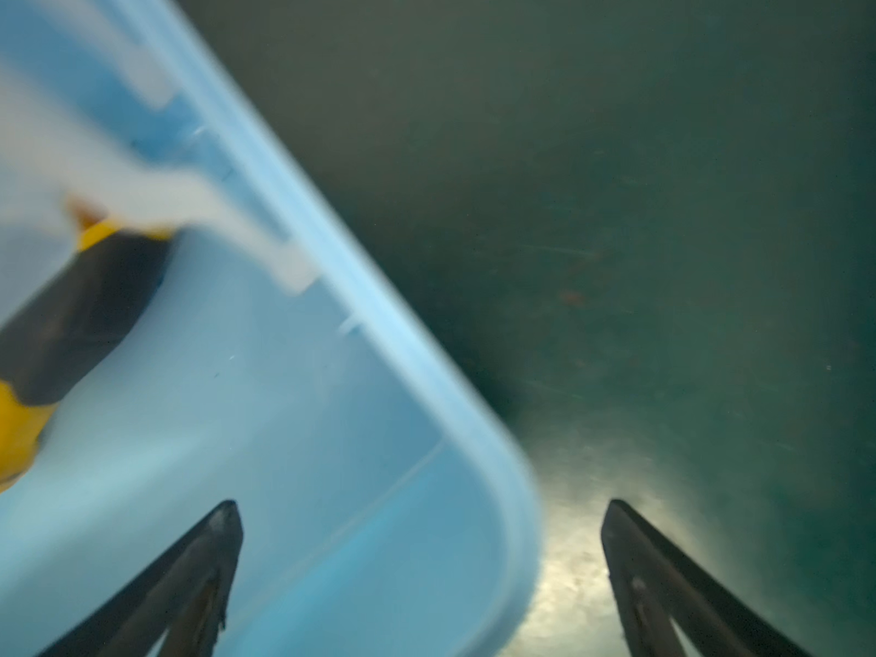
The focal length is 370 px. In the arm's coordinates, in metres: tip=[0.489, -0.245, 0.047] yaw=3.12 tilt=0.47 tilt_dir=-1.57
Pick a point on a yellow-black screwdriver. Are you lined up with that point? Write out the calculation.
Yellow-black screwdriver: pixel (44, 352)
Where the gripper would land: (425, 476)
Offset right in the picture ≈ -0.108 m
Offset up in the picture ≈ 0.044 m
Picture right, in the arm's axes = (cos(yaw), sin(yaw)) = (cos(3.12), sin(3.12)) = (-1.000, 0.022)
Picture up, in the arm's axes = (-sin(yaw), cos(yaw)) = (-0.022, -1.000)
Move = offset right * picture right + offset up * picture up = -0.108 * (-1.000, 0.022) + 0.044 * (-0.022, -1.000) = (0.107, -0.046) m
Target = tip + move = (0.489, -0.245) + (0.107, -0.046) = (0.596, -0.291) m
Distance to move = sqrt(0.107^2 + (-0.046)^2) = 0.116 m
Lined up (within 0.02 m)? 0.116 >= 0.02, so no
